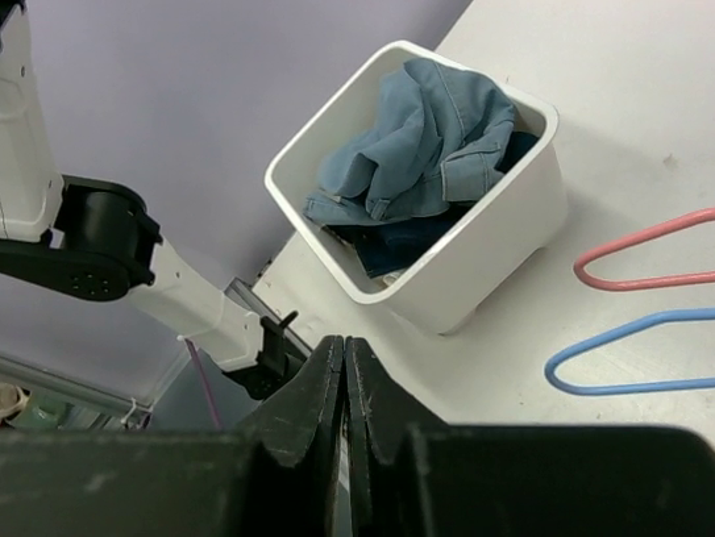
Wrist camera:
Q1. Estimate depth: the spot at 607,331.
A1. Depth: 21.6 inches.

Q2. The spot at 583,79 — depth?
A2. Close to 28.5 inches.

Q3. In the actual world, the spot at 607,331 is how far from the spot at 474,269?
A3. They're about 6.0 inches apart.

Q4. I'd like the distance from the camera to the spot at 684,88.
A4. 24.9 inches, roughly.

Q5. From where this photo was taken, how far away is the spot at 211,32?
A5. Close to 29.8 inches.

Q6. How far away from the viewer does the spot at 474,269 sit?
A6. Depth: 22.2 inches.

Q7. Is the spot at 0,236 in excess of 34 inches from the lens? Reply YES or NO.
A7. NO

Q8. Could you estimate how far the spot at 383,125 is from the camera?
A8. I'd say 23.5 inches.

